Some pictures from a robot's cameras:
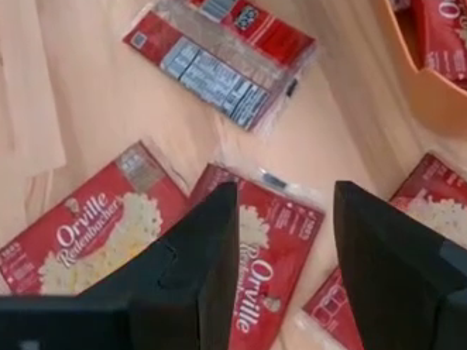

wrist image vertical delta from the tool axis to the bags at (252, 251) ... down 6.5 inches
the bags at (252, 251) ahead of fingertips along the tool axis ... 7.9 inches
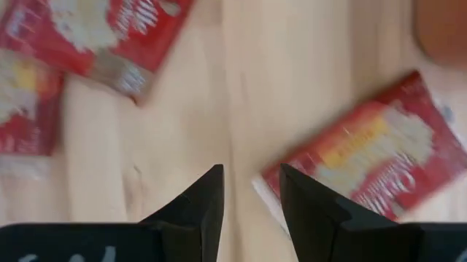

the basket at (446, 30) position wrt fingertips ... right 6.0 inches / up 2.6 inches / forward 3.9 inches
